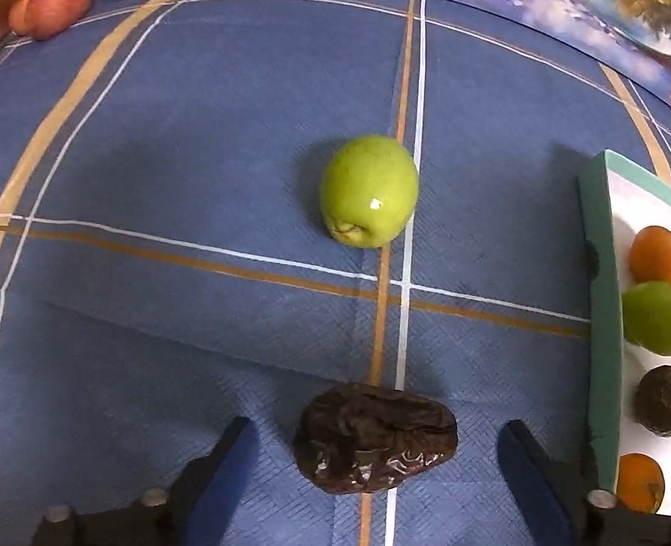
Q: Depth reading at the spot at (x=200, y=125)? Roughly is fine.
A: around 0.17 m
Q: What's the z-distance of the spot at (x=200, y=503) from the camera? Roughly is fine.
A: around 0.07 m
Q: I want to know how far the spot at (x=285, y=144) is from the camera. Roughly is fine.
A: around 0.17 m
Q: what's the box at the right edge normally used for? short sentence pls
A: It's used for holding or storing small items.
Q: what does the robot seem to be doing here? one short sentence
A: It seems to be picking up fruit from the table, probably to sort it into the box.
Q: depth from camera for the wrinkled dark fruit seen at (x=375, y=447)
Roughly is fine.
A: around 0.10 m
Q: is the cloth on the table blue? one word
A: Yes
